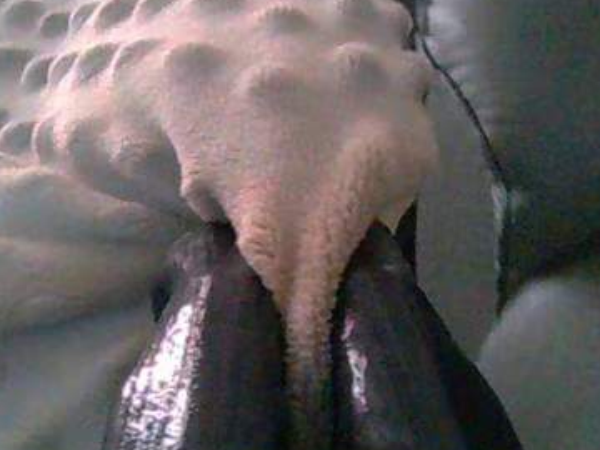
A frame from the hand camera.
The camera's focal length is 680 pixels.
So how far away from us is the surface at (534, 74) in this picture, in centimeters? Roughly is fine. 53 centimeters
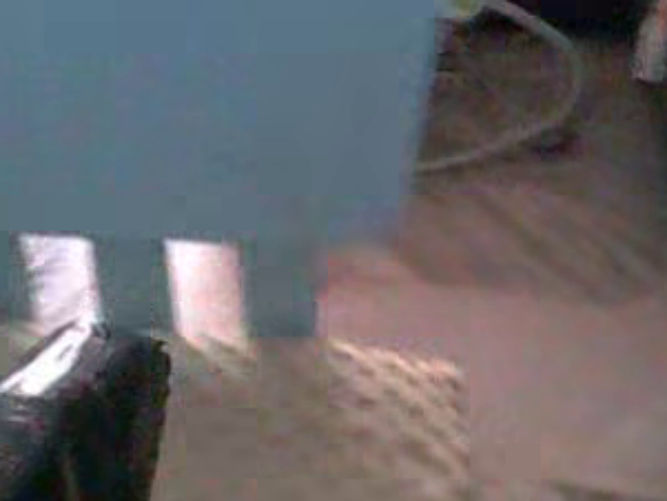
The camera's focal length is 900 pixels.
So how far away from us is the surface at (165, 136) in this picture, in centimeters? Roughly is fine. 51 centimeters
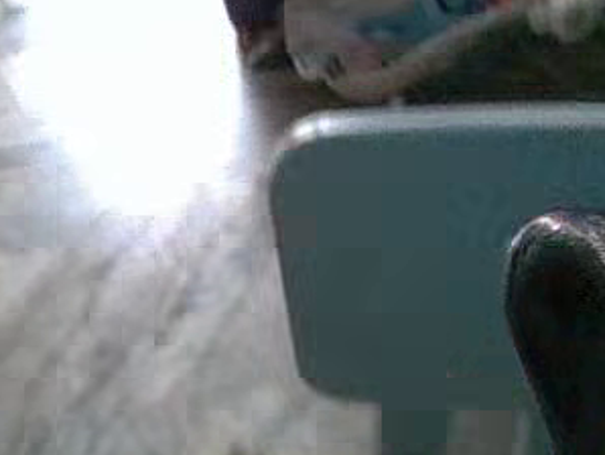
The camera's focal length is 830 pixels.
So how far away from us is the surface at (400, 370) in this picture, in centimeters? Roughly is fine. 52 centimeters
